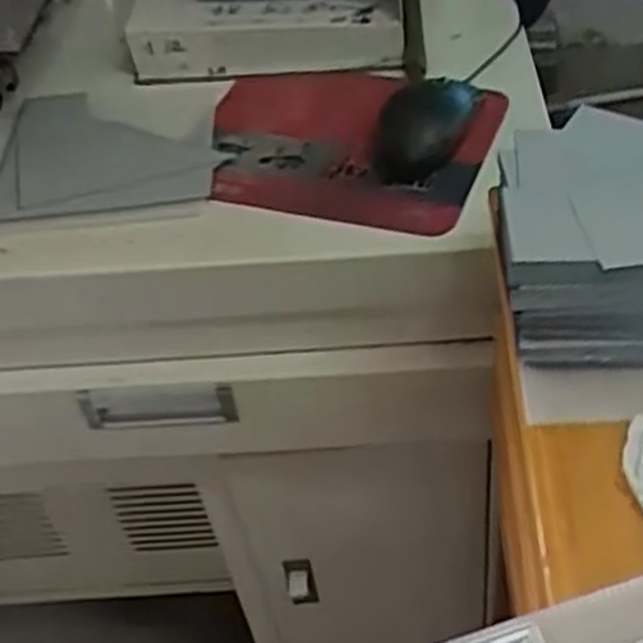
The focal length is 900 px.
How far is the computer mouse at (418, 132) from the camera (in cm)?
64.9
